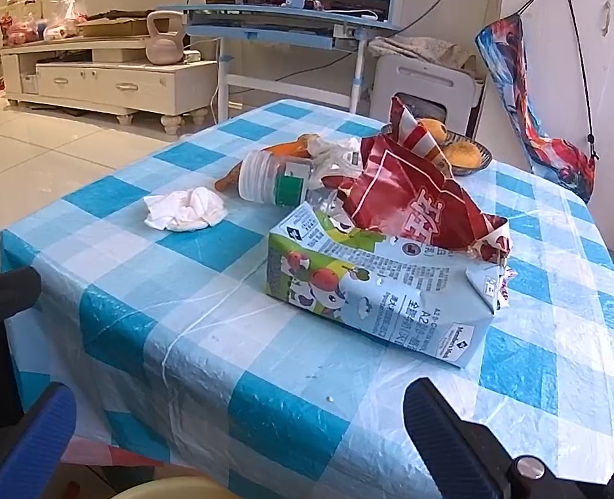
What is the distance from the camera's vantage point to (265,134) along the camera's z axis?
18.30 inches

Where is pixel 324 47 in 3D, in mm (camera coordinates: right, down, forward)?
(73, -611, 1117)

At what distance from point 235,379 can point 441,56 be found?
1.428m

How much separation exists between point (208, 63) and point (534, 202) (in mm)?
1524

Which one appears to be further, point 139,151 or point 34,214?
point 139,151

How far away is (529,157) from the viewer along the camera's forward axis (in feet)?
3.727

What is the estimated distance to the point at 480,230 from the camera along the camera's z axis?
210 millimetres

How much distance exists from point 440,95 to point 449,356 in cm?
125.8

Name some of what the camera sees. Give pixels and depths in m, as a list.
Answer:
- table [293, 398]: 0.171 m
- milk carton [384, 287]: 0.194 m

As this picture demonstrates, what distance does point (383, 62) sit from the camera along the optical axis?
4.151 ft

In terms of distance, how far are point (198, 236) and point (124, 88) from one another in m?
1.673

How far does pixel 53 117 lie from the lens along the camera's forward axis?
71.47 inches

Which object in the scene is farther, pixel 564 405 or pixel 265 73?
pixel 265 73

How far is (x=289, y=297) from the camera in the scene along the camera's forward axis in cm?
21.9

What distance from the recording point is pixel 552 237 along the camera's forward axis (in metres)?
0.362

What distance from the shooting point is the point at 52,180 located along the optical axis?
1228 mm

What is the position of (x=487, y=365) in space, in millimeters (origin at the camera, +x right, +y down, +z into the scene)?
(104, 63, 205)
